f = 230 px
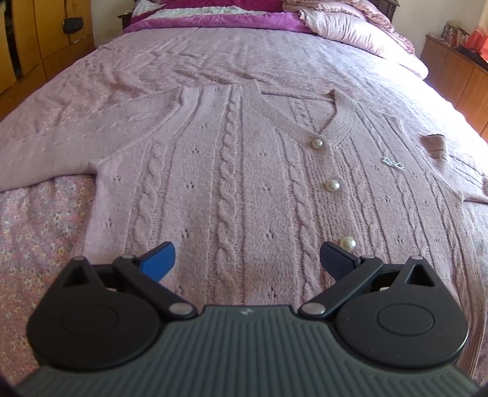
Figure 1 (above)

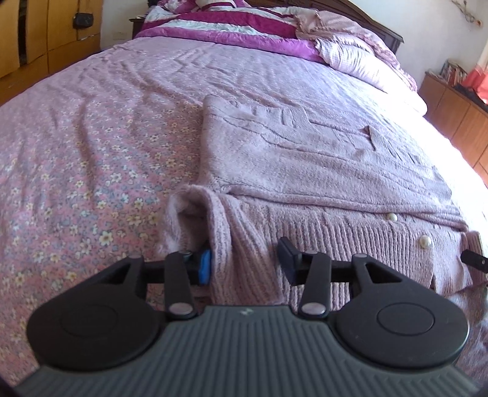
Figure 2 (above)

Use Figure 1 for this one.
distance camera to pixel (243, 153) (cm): 24
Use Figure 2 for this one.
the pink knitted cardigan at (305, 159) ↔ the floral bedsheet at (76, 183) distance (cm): 23
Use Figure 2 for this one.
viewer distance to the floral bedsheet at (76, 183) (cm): 16
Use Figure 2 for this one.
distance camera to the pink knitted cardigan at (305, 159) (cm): 24
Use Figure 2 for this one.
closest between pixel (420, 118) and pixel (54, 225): pixel (54, 225)
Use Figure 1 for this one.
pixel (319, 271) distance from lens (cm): 16
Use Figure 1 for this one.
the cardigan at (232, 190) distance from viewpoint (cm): 21
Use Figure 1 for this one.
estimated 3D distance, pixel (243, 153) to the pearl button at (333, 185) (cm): 10
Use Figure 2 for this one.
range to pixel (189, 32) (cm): 96
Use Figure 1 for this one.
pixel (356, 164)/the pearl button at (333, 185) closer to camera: pearl button at (333, 185)
